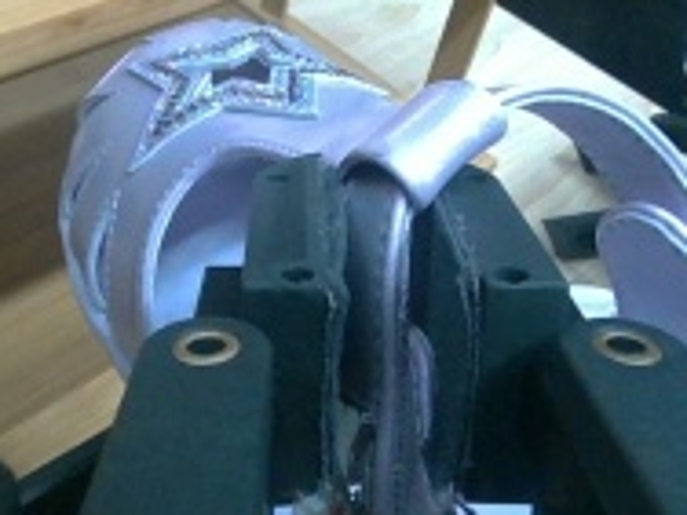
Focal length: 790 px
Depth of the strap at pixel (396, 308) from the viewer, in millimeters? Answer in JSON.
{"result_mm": 93}
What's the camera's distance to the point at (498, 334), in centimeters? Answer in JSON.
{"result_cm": 7.9}
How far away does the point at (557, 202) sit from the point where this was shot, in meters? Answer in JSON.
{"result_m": 0.455}
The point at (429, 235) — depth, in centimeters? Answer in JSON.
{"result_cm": 9.3}
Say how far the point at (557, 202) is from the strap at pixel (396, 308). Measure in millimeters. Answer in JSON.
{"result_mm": 382}
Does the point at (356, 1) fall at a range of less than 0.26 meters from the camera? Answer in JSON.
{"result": false}
